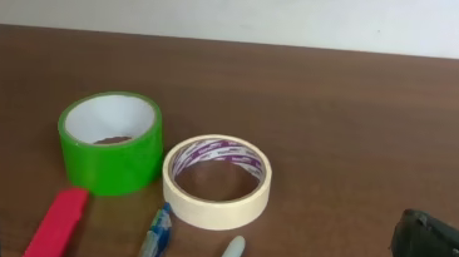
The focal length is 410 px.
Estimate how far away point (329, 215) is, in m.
0.326
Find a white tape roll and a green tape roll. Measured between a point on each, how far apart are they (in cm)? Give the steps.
White tape roll: pixel (217, 216), depth ≈ 30.4 cm
Green tape roll: pixel (112, 166), depth ≈ 32.6 cm
Difference across the image ≈ 9.0 cm
Depth difference = 32.6 − 30.4 = 2.2 cm
Distance = √(difference across the image² + depth difference²) = √(9.0² + 2.2²) = 9.3 cm
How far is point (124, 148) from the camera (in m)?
0.323
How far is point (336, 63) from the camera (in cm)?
56.3
